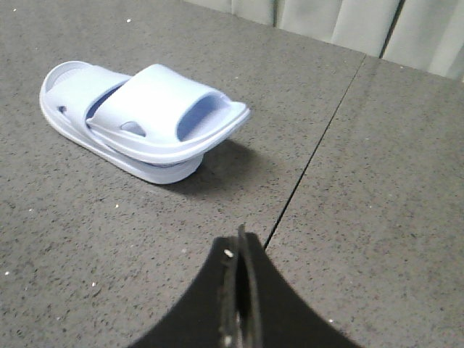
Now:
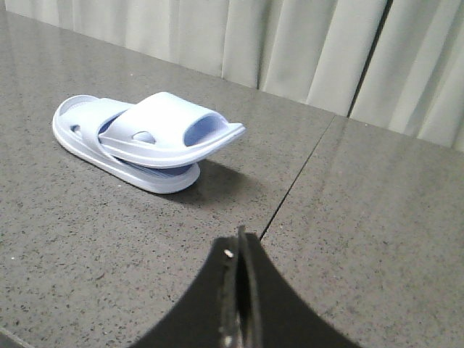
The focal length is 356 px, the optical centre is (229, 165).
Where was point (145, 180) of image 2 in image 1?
[142, 171]
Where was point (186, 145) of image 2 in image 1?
[180, 139]
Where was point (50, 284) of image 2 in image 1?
[45, 304]
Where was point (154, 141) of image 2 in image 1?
[144, 134]
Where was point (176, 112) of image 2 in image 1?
[169, 95]
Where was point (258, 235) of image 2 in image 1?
[266, 233]
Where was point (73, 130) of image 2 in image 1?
[61, 110]
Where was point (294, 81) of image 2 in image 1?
[318, 16]
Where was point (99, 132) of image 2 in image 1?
[87, 116]
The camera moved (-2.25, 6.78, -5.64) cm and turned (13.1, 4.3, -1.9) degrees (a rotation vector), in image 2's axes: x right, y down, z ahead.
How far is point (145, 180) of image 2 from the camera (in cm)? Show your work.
In image 1: (142, 171)
Lens distortion: small
With the camera's turn undone = (142, 171) rotated by (-13.1, -4.3, 1.9) degrees = (108, 252)
Shift in y = 252 - 180 = 72 px
Pixels from centre = 252 - 165 = 87 px
Depth = (focal length * move down - pixels from centre * move ahead) / shift = (356 * 6.78 - 87 * (-5.64)) / 72 = (2413.68 - (-490.68)) / 72 = 2904.36 / 72 = 40.3 cm
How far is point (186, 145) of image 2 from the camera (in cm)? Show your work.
In image 1: (180, 139)
Lens distortion: small
With the camera's turn undone = (180, 139) rotated by (-13.1, -4.3, 1.9) degrees = (151, 219)
Shift in y = 219 - 145 = 74 px
Pixels from centre = 219 - 165 = 54 px
Depth = (focal length * move down - pixels from centre * move ahead) / shift = (356 * 6.78 - 54 * (-5.64)) / 74 = (2413.68 - (-304.56)) / 74 = 2718.24 / 74 = 36.7 cm
